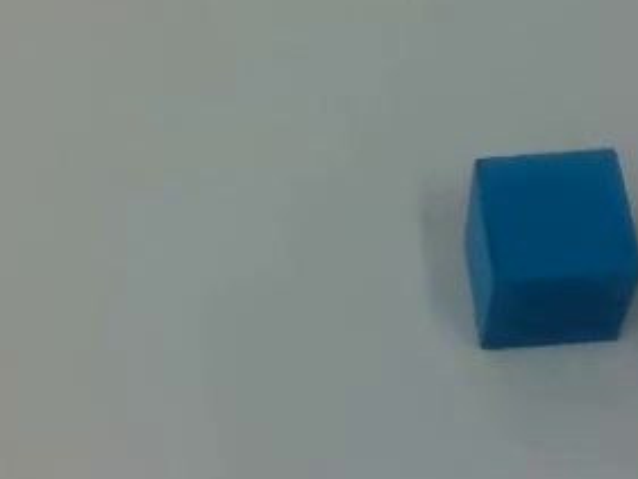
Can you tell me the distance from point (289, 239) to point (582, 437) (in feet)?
0.420

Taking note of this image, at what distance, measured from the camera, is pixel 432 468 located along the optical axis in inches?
18.10

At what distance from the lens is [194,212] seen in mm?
520

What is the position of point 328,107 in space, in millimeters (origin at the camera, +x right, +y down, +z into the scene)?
(4, -52, 546)

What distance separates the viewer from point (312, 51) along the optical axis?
56.3 centimetres

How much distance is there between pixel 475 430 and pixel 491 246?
64 millimetres

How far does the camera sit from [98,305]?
0.498 meters

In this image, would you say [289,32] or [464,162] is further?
[289,32]

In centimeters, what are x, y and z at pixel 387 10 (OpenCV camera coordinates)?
(2.8, -9.4, 57.4)

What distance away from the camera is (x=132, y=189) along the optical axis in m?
0.526

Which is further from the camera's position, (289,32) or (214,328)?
(289,32)

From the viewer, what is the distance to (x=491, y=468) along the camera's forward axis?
45.9cm

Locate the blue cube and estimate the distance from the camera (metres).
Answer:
[552,248], 0.449 metres

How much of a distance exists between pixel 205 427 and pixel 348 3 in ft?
0.658

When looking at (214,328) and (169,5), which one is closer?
(214,328)

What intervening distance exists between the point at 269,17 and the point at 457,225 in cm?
12.8

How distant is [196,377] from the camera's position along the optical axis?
48.0 centimetres

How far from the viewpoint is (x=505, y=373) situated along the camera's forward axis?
0.479 meters
